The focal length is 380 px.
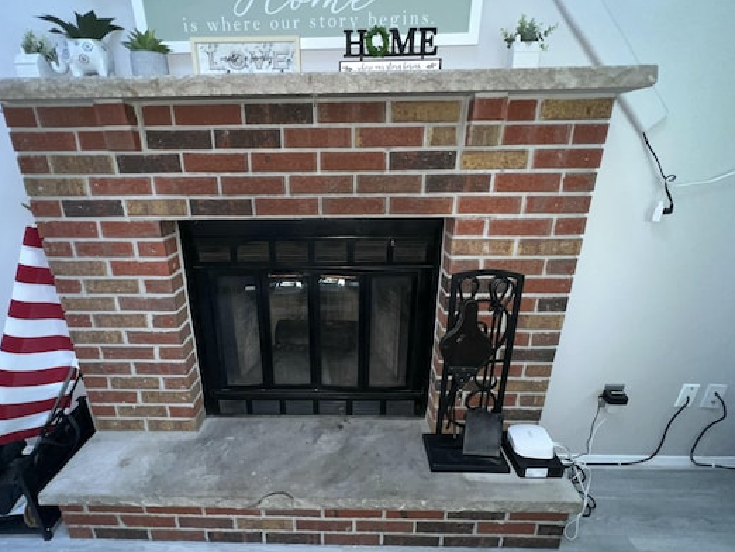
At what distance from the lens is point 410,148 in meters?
1.17

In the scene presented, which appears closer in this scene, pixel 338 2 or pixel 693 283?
pixel 338 2

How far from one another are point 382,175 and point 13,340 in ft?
4.46

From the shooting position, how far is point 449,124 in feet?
3.79

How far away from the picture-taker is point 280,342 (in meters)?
1.52

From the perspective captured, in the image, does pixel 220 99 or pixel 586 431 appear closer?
pixel 220 99

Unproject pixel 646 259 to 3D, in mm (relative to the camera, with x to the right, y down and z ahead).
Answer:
(1018, -56, 1500)

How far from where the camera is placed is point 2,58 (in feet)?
3.87

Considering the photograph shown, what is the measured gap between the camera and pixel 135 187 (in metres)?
1.15

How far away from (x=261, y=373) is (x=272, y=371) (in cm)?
5

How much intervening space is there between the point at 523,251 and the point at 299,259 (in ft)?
2.49

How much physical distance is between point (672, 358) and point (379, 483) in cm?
128

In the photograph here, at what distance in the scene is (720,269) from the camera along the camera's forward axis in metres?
1.53

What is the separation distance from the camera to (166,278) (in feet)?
4.11

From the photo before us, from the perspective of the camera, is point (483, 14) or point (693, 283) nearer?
point (483, 14)

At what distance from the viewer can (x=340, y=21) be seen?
120 centimetres

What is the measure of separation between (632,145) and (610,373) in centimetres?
88

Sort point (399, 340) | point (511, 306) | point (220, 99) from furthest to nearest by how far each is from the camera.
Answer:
point (399, 340)
point (511, 306)
point (220, 99)

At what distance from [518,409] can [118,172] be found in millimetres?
1585

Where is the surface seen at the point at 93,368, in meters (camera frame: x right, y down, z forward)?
(-1.01, 0.34, 1.33)

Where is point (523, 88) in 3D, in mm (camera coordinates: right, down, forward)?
(391, -477, 1030)

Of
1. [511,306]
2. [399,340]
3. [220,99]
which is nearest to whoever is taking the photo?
[220,99]

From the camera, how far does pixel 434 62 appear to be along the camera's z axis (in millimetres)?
1074
